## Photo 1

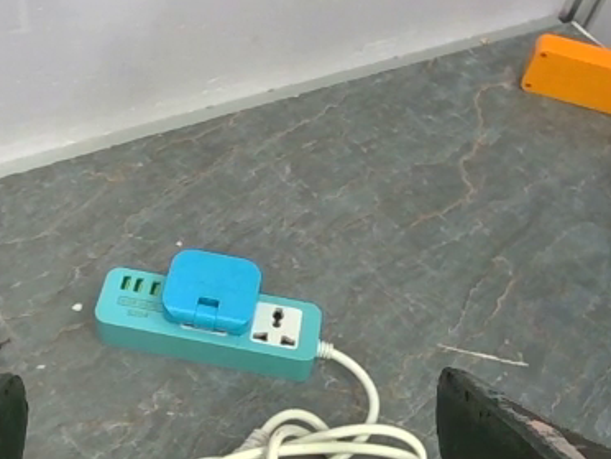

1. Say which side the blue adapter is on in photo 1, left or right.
left
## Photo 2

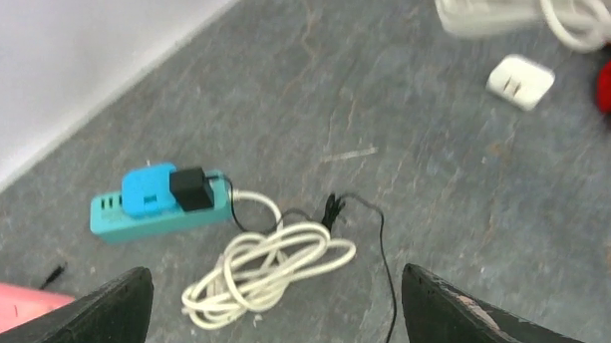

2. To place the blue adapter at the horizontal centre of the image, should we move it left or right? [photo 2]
right
